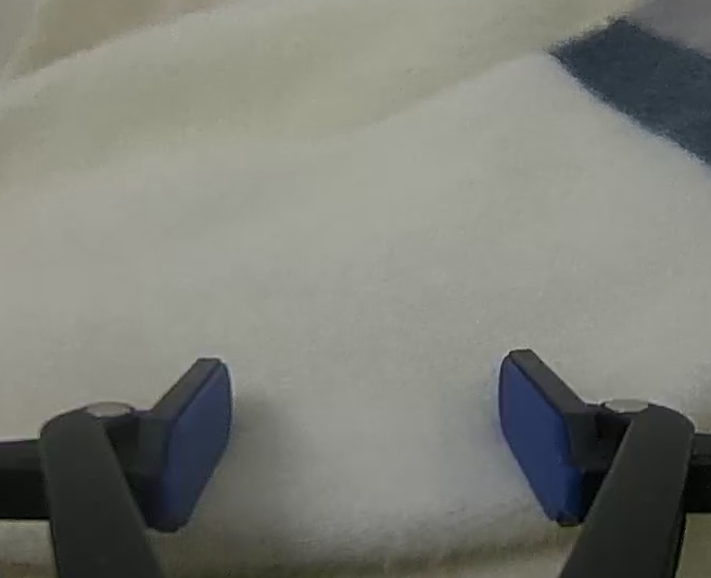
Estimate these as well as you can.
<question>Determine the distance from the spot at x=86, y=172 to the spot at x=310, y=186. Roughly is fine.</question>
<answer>3 inches.</answer>
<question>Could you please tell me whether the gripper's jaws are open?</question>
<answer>Yes, they are open.</answer>
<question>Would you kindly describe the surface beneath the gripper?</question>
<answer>Soft, off-white fabric</answer>
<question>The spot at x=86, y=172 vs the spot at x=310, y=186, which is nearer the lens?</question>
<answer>The spot at x=310, y=186.</answer>
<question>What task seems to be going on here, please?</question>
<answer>The gripper seems to be getting ready to grasp or handle a piece of soft, pale fabric.</answer>
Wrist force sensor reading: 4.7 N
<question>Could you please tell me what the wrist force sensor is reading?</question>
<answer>The wrist force sensor is reading 4.7 N.</answer>
